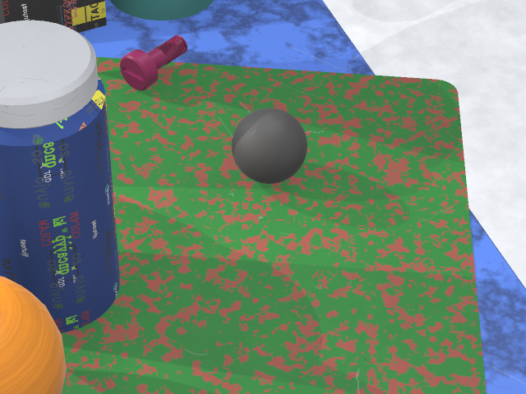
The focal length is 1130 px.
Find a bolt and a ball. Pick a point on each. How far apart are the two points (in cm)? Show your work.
Bolt: pixel (149, 64), depth: about 64.6 cm
Ball: pixel (269, 145), depth: about 57.4 cm
Difference in the image plane: about 8.4 cm
Depth difference = 64.6 - 57.4 = 7.2 cm
Total distance = sqrt(difference in the image plane^2 + depth difference^2) = sqrt(8.4^2 + 7.2^2) = 11.1 cm
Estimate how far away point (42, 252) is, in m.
0.477
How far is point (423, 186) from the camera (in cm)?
60.3
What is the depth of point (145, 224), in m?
0.575
